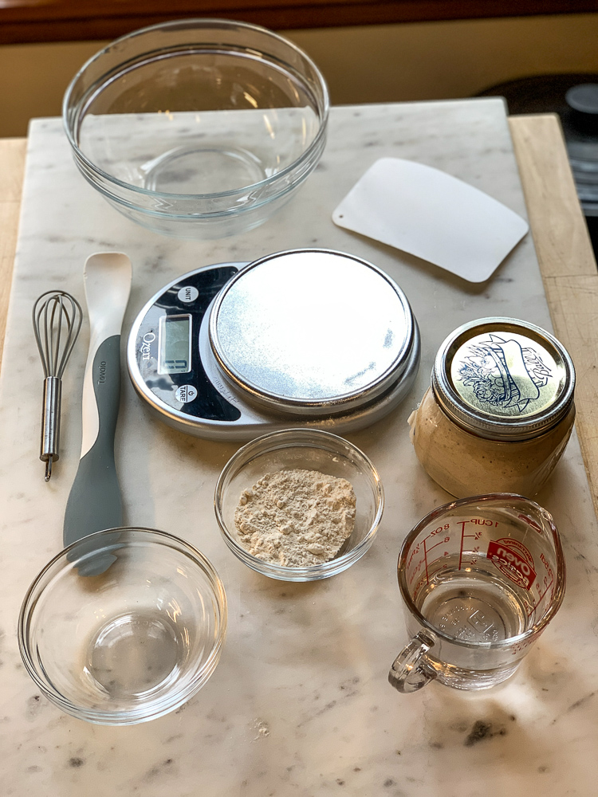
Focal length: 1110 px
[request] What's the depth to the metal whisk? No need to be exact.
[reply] Around 833 millimetres.
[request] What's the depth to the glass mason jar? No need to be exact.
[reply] Around 690 millimetres.
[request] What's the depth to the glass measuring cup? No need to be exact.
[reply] Around 726 millimetres.
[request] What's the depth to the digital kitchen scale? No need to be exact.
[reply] Around 809 millimetres.
